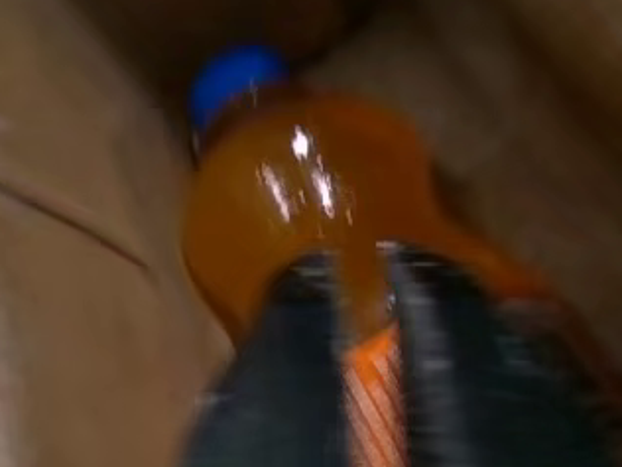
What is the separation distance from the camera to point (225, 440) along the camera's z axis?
6.6cm

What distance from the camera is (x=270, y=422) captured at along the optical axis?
0.218ft

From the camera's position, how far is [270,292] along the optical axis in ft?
0.28

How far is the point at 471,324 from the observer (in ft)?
0.25

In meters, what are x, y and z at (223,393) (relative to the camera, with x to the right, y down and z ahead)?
(-0.008, 0.015, 0.072)

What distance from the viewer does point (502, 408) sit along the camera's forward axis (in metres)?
0.07

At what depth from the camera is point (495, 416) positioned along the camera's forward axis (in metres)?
0.07

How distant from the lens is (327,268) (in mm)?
91

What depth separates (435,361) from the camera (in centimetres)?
7.3

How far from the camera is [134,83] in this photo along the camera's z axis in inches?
6.63
